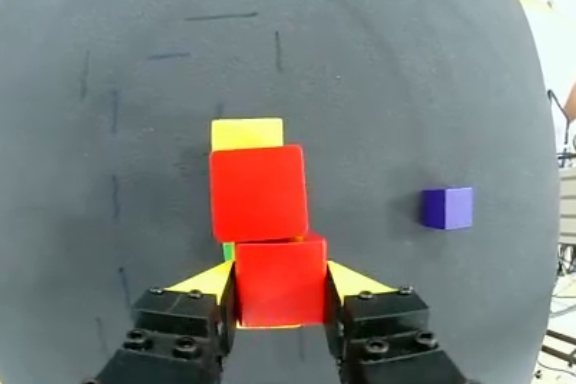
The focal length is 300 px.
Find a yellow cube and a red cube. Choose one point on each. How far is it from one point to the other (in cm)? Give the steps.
Yellow cube: at (231, 133), depth ≈ 12.7 cm
Red cube: at (257, 184), depth ≈ 9.5 cm
Offset in the image plane ≈ 2.2 cm
Depth offset = 12.7 - 9.5 = 3.2 cm
Distance = sqrt(offset in the image plane^2 + depth offset^2) = sqrt(2.2^2 + 3.2^2) = 3.9 cm
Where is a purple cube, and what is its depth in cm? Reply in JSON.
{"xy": [447, 205], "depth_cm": 19.4}
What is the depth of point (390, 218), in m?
0.22
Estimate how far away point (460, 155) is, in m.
0.23
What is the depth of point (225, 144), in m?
0.12
